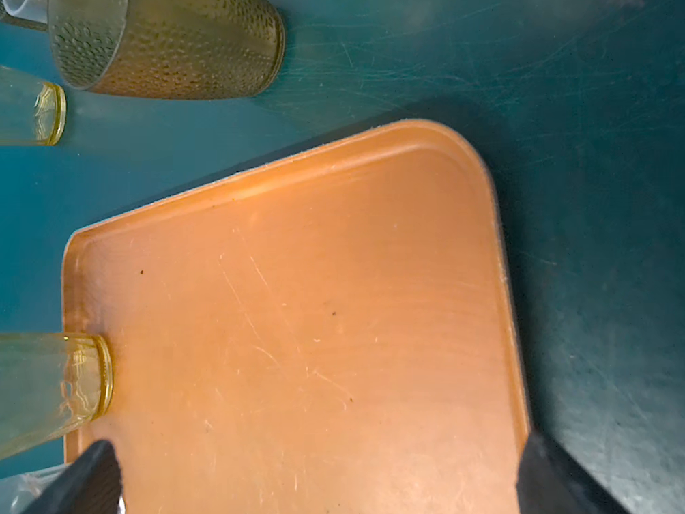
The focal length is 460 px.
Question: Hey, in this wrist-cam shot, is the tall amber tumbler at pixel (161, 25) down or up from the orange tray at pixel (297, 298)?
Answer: Up

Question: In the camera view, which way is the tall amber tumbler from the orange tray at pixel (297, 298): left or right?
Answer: Left

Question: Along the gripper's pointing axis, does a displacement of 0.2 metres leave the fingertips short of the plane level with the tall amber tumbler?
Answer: No

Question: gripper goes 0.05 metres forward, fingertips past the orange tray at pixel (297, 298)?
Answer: No

